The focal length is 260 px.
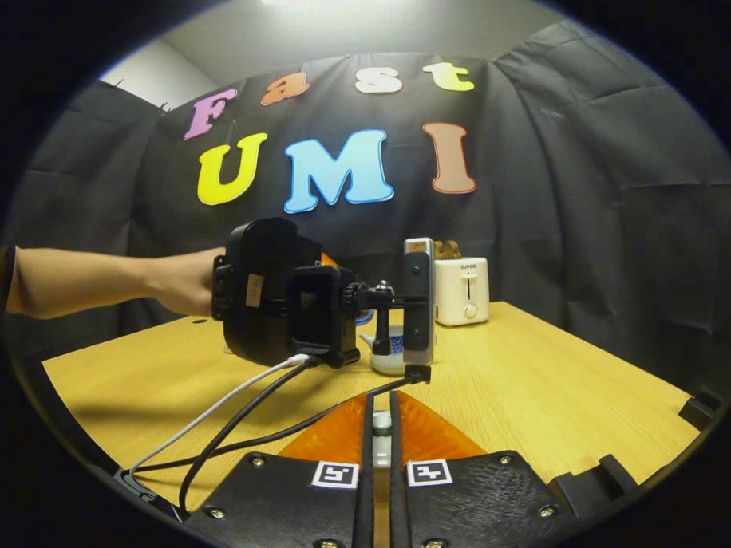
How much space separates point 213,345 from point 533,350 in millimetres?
674

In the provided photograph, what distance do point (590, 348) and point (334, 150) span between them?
0.905m

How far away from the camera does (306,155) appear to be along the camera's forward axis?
0.755 m

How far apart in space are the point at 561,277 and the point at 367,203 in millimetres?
659

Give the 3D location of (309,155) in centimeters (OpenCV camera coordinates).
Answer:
(-19.2, -44.8, 75.4)

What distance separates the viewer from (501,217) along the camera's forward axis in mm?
743

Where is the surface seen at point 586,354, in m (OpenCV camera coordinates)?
(0.358, 0.145, 0.275)

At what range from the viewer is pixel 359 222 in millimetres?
765

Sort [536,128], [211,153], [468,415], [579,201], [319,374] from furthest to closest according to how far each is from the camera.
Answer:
1. [211,153]
2. [536,128]
3. [579,201]
4. [319,374]
5. [468,415]

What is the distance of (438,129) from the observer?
2.393 feet

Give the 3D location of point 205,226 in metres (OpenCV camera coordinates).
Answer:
(-0.581, -0.202, 0.778)

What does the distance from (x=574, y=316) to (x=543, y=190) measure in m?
0.462

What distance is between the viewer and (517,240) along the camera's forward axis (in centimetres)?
71.7

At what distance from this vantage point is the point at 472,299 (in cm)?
52.2

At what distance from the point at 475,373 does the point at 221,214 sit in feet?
2.972

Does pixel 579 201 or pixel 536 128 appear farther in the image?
pixel 536 128

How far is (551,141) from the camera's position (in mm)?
570

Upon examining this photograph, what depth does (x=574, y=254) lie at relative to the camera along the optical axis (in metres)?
0.559

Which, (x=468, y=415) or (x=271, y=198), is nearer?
(x=468, y=415)

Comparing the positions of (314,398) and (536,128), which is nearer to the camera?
(314,398)

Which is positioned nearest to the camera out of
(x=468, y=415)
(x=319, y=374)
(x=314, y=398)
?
(x=468, y=415)

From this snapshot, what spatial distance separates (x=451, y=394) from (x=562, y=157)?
838mm

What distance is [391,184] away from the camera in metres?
0.750
